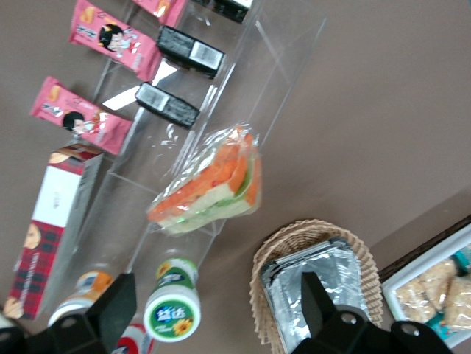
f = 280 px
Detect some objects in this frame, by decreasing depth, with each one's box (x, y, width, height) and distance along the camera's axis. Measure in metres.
1. packaged brown snack: [396, 277, 40, 46]; 0.555 m
2. packaged brown snack: [419, 258, 39, 53]; 0.548 m
3. wicker basket: [250, 220, 133, 134]; 0.520 m
4. silver foil pouch: [261, 237, 108, 116]; 0.495 m
5. clear acrylic display rack: [22, 0, 303, 332]; 0.463 m
6. pink snack package: [30, 77, 102, 78]; 0.374 m
7. white orange bottle: [48, 271, 65, 55]; 0.373 m
8. pink snack package: [69, 0, 93, 81]; 0.362 m
9. red plaid cookie box: [4, 144, 98, 175]; 0.352 m
10. black small box: [135, 83, 64, 45]; 0.325 m
11. black small box: [157, 26, 68, 53]; 0.313 m
12. white bottle green cap: [144, 285, 57, 58]; 0.277 m
13. wrapped sandwich: [147, 125, 114, 109]; 0.243 m

